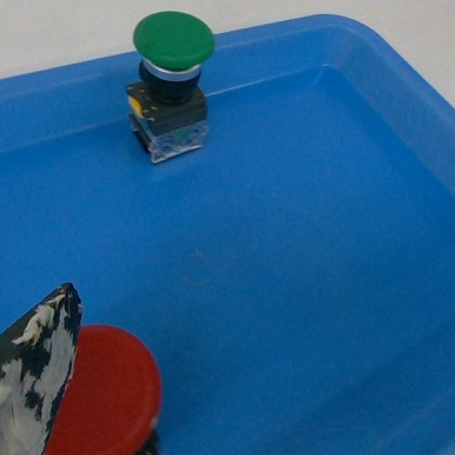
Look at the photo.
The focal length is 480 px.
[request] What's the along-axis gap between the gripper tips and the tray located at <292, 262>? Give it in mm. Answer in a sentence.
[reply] To be level with the tray located at <292, 262>, the gripper must still advance 124 millimeters.
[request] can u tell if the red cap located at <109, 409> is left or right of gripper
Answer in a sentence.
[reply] Relative to the gripper, the red cap located at <109, 409> is on the left.
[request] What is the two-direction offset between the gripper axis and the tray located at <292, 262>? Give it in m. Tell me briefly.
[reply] Move 0.021 meters to the right and 0.092 meters down.
